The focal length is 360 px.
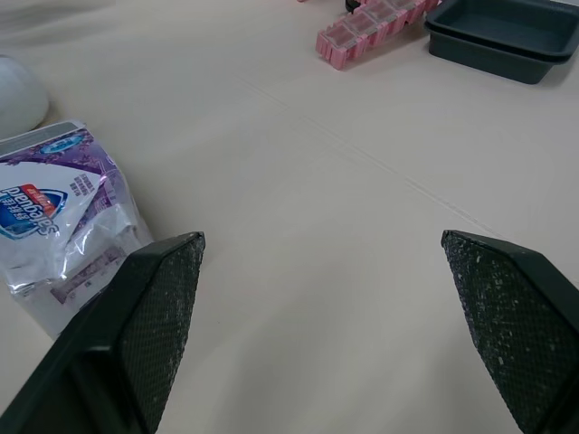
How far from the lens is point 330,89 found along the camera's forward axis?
0.953 ft

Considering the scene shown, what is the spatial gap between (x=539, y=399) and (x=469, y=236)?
39 millimetres

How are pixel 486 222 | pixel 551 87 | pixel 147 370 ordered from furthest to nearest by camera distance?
pixel 551 87 > pixel 486 222 > pixel 147 370

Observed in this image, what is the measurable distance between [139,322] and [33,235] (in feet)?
0.377

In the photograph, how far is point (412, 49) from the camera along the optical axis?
347 mm

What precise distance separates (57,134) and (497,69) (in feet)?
1.117

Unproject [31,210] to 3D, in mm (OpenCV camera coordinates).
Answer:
(-113, -3, 152)

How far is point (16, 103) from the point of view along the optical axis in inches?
8.90

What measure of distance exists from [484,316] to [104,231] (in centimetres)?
13.3

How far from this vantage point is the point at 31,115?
236 millimetres

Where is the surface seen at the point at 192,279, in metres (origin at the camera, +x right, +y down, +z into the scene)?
(-0.026, 0.016, 0.094)

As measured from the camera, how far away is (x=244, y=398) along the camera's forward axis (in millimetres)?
126

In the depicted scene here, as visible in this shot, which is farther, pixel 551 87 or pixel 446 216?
pixel 551 87

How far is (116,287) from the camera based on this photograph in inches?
2.55

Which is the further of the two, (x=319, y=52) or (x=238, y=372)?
(x=319, y=52)

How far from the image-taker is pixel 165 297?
72 millimetres

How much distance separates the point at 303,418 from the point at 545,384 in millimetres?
84

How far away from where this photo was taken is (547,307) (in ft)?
0.200

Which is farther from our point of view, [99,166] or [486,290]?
[99,166]

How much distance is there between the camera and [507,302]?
0.072 m

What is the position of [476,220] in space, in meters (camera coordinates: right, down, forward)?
(0.103, 0.001, 0.195)

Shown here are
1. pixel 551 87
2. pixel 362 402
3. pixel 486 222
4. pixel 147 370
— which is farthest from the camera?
pixel 551 87
